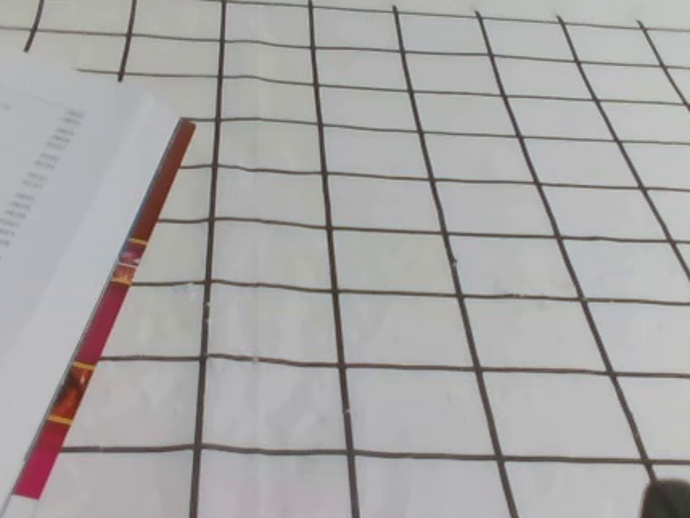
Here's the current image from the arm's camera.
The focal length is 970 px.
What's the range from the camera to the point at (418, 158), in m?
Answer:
0.448 m.
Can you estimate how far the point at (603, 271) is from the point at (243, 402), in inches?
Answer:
6.5 in.
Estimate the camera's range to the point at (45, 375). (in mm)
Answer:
317 mm.
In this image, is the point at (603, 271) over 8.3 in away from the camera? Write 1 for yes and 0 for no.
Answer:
1
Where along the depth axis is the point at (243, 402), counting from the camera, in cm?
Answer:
32.1 cm.
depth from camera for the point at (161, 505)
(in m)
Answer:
0.286 m.
